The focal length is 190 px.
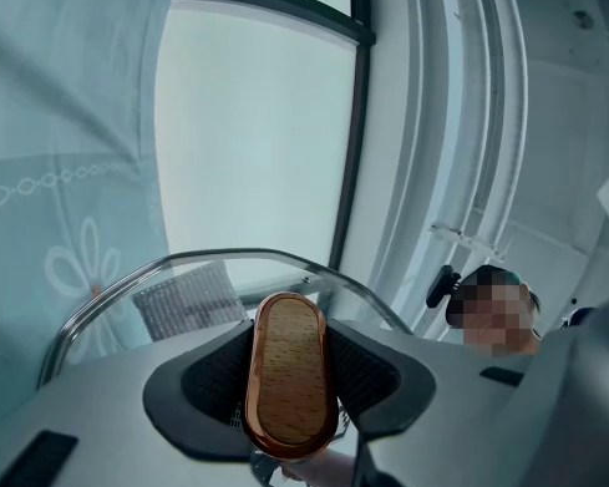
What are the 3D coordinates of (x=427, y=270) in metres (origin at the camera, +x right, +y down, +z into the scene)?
(0.741, 0.173, 1.039)

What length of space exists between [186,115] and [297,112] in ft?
1.803

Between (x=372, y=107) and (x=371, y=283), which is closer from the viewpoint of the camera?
(x=372, y=107)

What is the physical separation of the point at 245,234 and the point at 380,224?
2.499 feet

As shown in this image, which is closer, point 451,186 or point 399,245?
point 451,186

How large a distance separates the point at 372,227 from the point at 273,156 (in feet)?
2.286

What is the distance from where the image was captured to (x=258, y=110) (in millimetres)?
758

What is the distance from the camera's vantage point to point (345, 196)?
1197 millimetres

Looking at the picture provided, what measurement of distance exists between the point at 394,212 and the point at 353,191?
29.9cm

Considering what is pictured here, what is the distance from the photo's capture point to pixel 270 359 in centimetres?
8.3

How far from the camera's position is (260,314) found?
0.098 meters

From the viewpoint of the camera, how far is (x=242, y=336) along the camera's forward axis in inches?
3.48

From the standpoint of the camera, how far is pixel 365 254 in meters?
1.172

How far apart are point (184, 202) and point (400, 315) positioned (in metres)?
1.497

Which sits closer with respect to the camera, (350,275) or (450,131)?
(450,131)

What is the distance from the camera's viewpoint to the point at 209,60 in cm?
54.7

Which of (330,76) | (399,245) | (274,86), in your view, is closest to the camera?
(274,86)

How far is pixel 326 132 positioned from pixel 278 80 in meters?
0.396

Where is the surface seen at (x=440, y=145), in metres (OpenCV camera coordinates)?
(0.769, -0.530, 0.853)

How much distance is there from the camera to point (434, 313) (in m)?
1.056

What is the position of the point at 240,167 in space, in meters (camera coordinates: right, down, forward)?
(-0.309, -0.372, 0.844)

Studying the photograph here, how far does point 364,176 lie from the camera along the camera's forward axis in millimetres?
1097

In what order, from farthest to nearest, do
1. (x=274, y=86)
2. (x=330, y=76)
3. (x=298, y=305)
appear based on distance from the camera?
(x=330, y=76)
(x=274, y=86)
(x=298, y=305)
